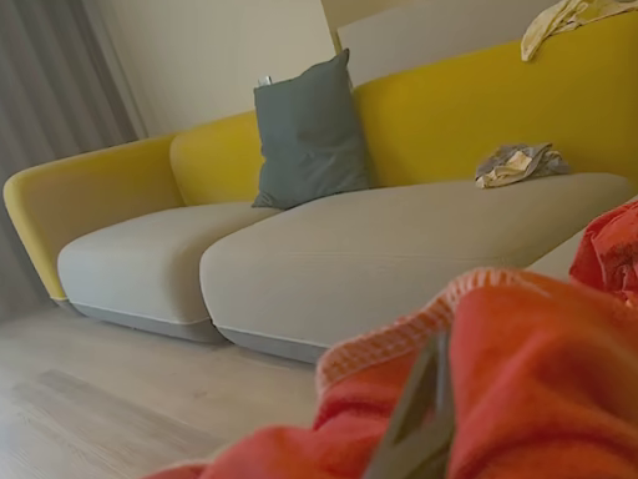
The spot at [533, 165] has a depth from the camera of 4.2 feet.
The estimated distance from the spot at [36, 195] to the spot at [330, 182] is 4.7 feet.
Taking depth into account, the spot at [536, 0] and the spot at [533, 165] are 2.1 feet apart.
The spot at [330, 182] appears at a camera distance of 6.3 feet.
The range from the camera to the spot at [36, 195] is 9.2 feet.
